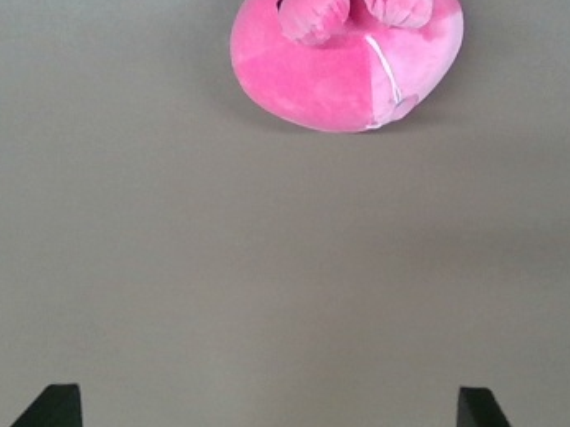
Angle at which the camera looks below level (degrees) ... 74°
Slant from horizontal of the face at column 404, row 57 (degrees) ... 34°
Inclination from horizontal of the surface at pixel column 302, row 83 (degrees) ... 39°
